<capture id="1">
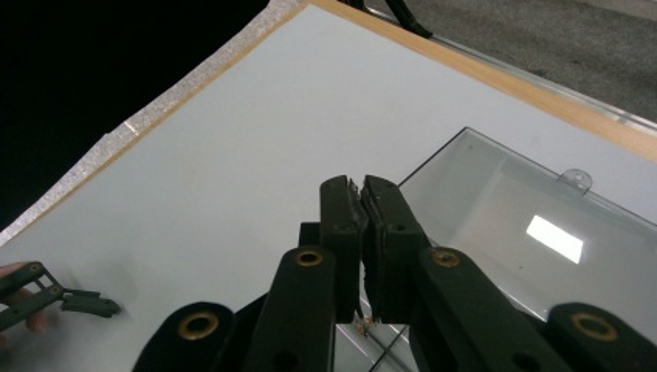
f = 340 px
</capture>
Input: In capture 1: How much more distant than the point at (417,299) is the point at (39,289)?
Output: 199 millimeters
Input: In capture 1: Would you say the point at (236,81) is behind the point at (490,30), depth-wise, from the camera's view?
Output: No
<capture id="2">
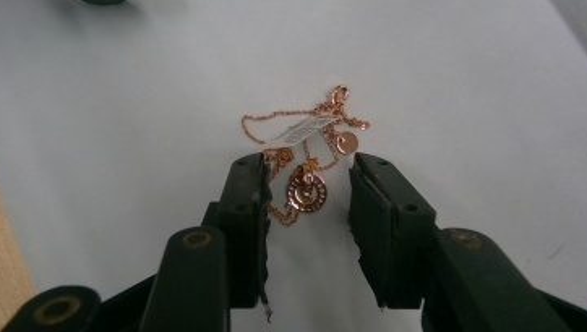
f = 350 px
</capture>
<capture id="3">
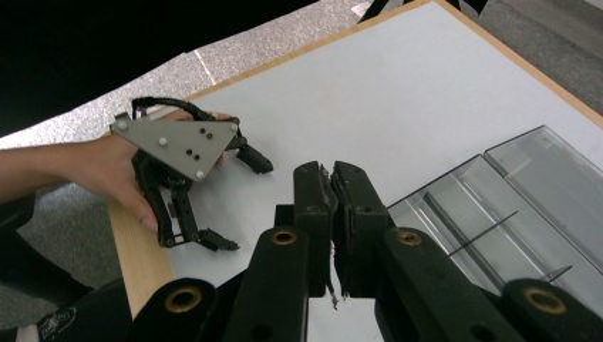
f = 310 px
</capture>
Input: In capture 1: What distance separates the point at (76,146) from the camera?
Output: 1057 millimeters
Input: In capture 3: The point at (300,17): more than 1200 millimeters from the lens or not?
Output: Yes
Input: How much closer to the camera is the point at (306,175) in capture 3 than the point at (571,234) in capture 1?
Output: 140 millimeters
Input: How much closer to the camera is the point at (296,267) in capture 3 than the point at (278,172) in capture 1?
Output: 250 millimeters
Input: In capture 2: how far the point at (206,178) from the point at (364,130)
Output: 54 millimeters
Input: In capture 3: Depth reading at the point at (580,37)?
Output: 1291 millimeters
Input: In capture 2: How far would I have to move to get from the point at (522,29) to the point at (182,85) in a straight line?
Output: 116 millimeters
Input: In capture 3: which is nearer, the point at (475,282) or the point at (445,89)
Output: The point at (475,282)
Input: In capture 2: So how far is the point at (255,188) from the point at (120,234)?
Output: 59 millimeters
